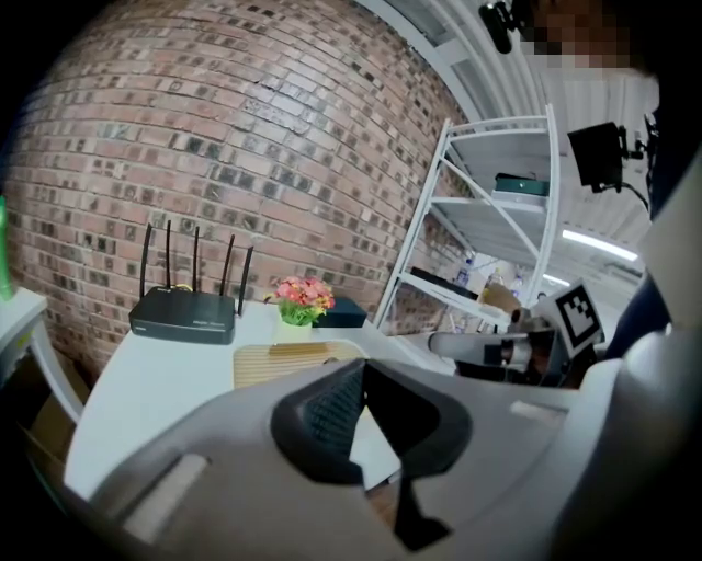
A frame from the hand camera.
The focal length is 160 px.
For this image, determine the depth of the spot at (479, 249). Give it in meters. 1.159
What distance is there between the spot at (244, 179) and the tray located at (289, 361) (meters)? 0.519
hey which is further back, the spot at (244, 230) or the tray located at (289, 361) spot at (244, 230)
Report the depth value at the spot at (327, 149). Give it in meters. 0.491
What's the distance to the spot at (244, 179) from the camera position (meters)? 0.398
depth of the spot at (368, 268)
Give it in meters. 0.766
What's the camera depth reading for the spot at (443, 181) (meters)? 0.841
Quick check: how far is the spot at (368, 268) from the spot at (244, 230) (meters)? 0.526
